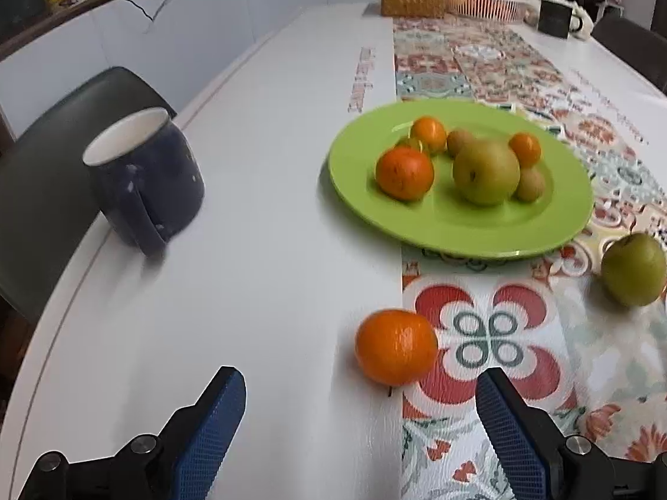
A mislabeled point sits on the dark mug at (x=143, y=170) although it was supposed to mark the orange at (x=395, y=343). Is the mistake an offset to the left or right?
left
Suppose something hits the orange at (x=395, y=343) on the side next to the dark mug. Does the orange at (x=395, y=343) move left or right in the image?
right
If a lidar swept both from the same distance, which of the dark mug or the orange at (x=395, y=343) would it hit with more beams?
the dark mug
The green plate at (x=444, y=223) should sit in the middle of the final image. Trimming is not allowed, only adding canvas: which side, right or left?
right
